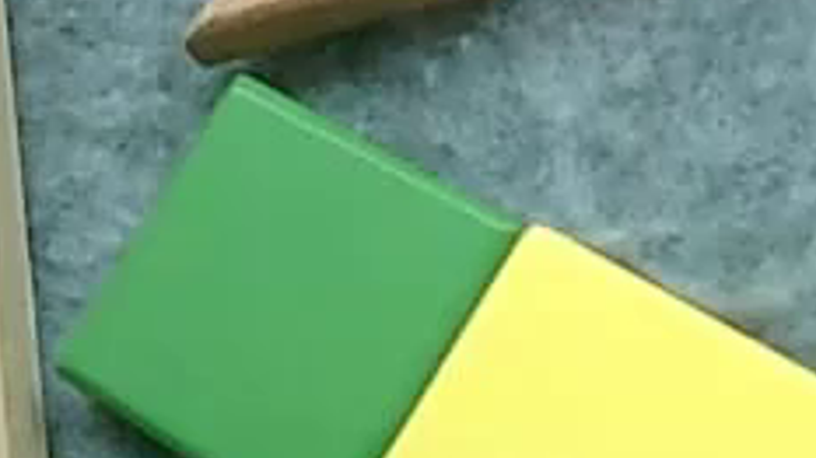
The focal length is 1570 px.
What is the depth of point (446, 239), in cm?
15.0
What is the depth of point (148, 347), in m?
0.15
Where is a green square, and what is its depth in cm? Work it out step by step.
Pixel: (292, 288)
Opposite edges: (187, 457), (377, 151)
Apparent size = √((377 - 187)² + (457 - 151)²) = 360 px
Real size ≈ 3.5 cm
Depth = focal length · real size / apparent size = 1570 · 3.5 / 360 = 15.3 cm
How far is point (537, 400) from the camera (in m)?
0.14
